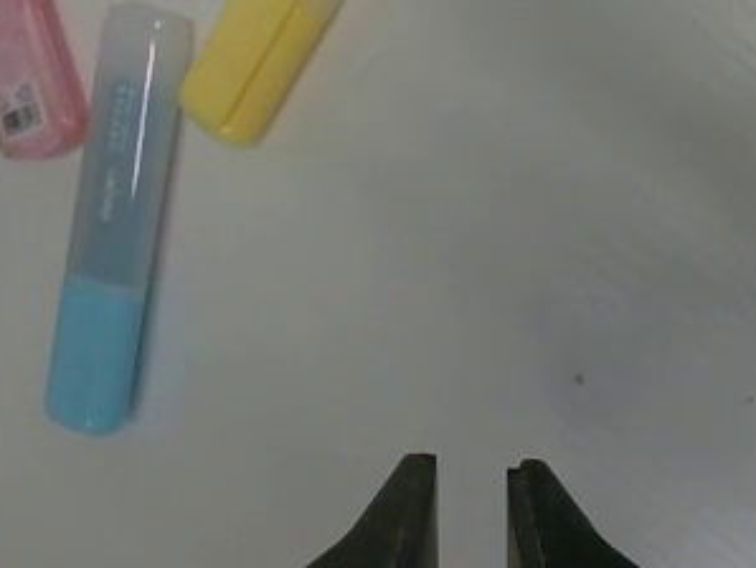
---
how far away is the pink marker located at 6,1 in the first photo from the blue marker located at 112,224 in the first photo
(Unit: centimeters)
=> 6.7 cm
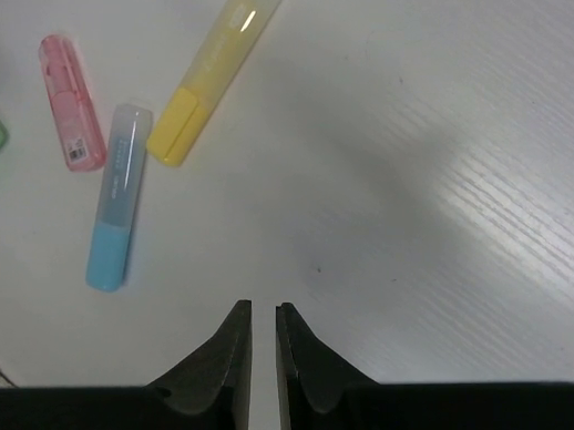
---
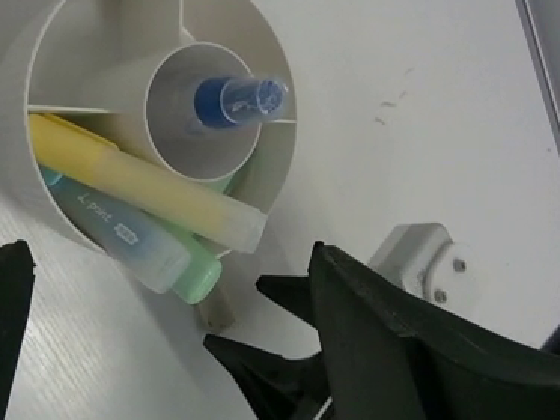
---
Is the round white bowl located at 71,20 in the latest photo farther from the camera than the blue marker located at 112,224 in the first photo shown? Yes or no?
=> yes
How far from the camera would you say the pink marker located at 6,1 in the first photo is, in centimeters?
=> 26.6 cm
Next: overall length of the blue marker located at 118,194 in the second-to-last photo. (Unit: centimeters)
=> 11.7 cm
